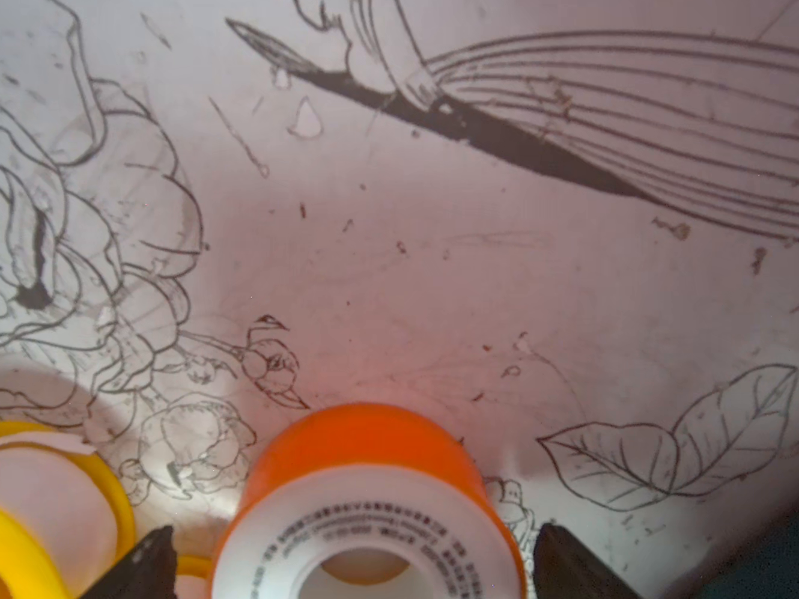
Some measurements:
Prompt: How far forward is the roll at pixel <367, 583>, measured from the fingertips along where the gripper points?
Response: approx. 1 cm

